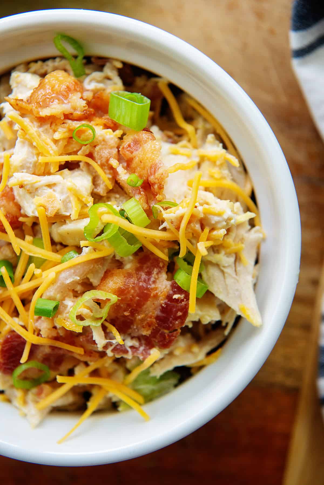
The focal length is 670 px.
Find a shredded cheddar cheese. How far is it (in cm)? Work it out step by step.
Pixel: (32, 311)
Opposite edges: (21, 362), (49, 273)
Size in the image = sqrt((49 - 21)^2 + (362 - 273)^2) = 93 px
Actual size ≈ 2.9 cm
Depth = focal length * actual size / size in the image = 670 * 2.9 / 93 = 20.9 cm
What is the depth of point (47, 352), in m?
0.225
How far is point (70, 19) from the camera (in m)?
0.209
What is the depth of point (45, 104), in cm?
20.8
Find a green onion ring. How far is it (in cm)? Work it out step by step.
Pixel: (31, 381)
Opposite edges: (12, 381), (49, 368)
Size in the image = sqrt((49 - 12)^2 + (381 - 368)^2) = 39 px
Actual size ≈ 1.3 cm
Depth = focal length * actual size / size in the image = 670 * 1.3 / 39 = 22.3 cm
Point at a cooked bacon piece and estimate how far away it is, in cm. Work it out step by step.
Pixel: (146, 302)
Opposite edges: (128, 268), (167, 347)
Size in the image = sqrt((167 - 128)^2 + (347 - 268)^2) = 88 px
Actual size ≈ 2.8 cm
Depth = focal length * actual size / size in the image = 670 * 2.8 / 88 = 21.3 cm
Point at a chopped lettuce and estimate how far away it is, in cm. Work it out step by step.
Pixel: (152, 386)
Opposite edges: (118, 402), (178, 374)
Size in the image = sqrt((178 - 118)^2 + (402 - 374)^2) = 66 px
Actual size ≈ 2.4 cm
Depth = focal length * actual size / size in the image = 670 * 2.4 / 66 = 24.4 cm
